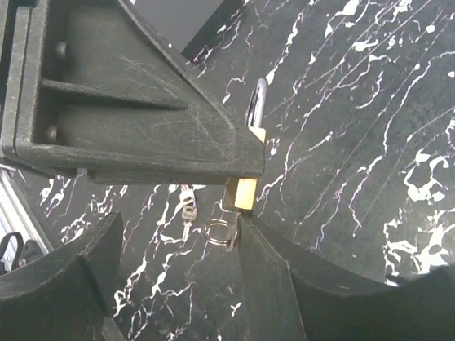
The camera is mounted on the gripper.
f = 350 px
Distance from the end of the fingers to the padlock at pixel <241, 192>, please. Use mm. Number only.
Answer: 36
